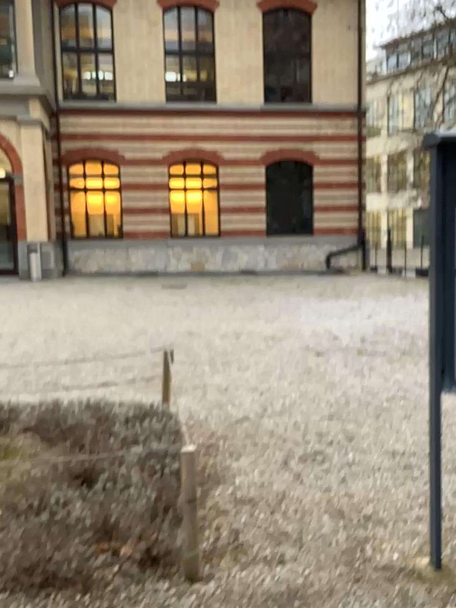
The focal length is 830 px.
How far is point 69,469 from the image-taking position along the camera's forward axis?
15.4ft

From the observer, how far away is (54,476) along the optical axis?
461 centimetres

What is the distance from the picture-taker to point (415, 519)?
4.31 meters

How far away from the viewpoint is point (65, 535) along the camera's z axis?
3901 millimetres

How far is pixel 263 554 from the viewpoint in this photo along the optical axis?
3.88 meters

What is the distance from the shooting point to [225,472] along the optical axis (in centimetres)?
493

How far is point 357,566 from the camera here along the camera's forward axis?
3.75 m

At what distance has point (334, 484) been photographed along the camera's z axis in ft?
15.6
